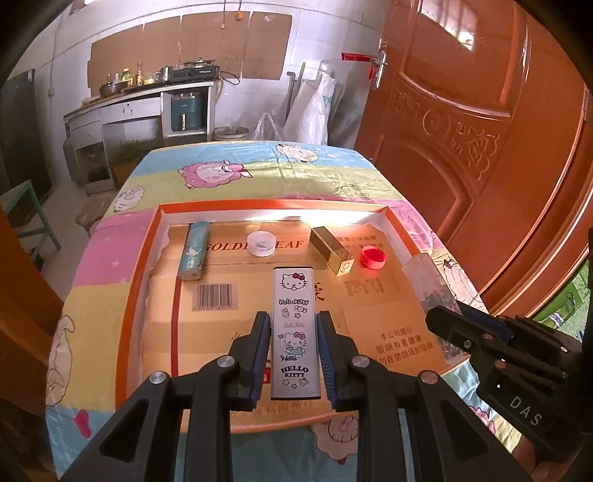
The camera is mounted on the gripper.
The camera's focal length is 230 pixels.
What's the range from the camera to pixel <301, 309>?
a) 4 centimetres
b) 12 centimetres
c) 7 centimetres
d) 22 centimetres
b)

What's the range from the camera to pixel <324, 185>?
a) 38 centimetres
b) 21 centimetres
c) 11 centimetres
a)

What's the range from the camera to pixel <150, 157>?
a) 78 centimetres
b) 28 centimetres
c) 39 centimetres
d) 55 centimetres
c)

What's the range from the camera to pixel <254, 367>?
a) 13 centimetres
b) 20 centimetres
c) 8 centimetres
c)

